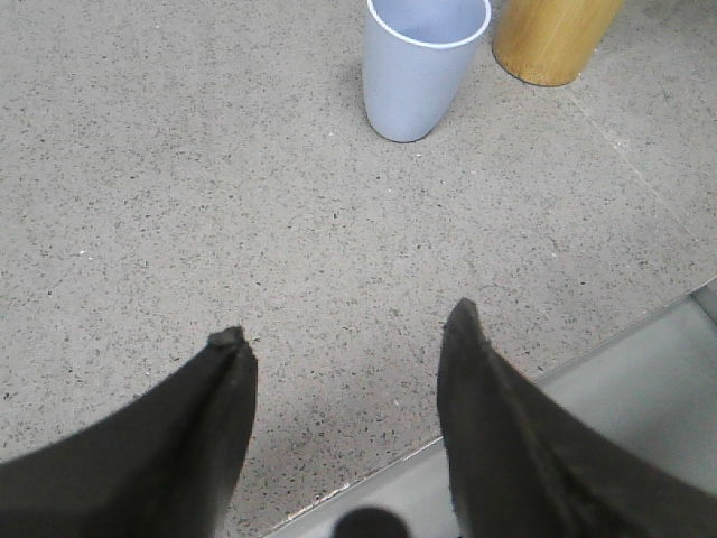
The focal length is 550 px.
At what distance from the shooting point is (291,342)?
0.339m

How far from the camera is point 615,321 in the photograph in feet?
1.211

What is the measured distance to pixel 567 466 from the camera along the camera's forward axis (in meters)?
0.071

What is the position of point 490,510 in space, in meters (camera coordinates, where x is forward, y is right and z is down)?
(0.091, 0.021, 0.044)

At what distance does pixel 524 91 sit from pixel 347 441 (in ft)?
1.047

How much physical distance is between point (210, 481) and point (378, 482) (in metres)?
0.240

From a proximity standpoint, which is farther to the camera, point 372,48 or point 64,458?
point 372,48

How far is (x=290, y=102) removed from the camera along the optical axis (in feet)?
1.422

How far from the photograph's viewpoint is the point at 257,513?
29.3cm

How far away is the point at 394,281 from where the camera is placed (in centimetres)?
36.7

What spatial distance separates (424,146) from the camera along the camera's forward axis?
425 millimetres

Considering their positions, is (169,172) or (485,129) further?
(485,129)

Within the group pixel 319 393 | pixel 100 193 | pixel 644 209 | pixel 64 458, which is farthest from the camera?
pixel 644 209

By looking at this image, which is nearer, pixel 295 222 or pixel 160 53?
pixel 295 222

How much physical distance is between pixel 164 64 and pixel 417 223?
0.239 meters

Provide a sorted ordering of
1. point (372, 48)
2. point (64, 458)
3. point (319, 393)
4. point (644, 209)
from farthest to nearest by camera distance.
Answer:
1. point (644, 209)
2. point (372, 48)
3. point (319, 393)
4. point (64, 458)

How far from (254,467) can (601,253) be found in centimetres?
27.2

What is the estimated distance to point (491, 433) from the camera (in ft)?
0.306

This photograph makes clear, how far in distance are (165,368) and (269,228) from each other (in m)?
0.112

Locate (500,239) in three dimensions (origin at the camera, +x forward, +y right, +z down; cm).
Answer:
(39.1, 10.0, -0.3)

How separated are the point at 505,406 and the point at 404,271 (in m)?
0.282

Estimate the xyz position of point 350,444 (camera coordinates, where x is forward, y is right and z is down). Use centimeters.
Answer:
(31.4, -0.5, 11.4)

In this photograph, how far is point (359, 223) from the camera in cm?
38.6
